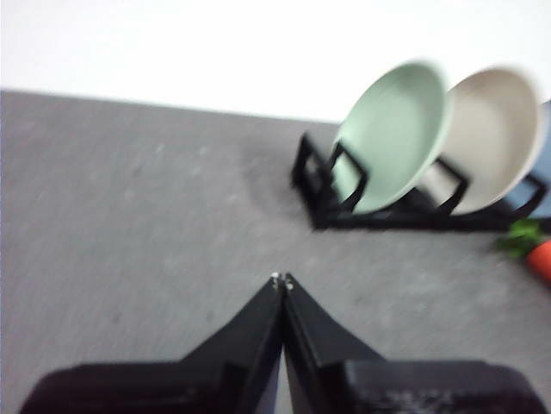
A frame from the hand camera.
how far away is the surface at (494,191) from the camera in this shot about 49 centimetres
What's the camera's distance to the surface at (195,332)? about 32 centimetres
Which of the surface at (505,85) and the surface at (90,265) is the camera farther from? the surface at (505,85)
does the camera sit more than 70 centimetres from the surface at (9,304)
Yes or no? no
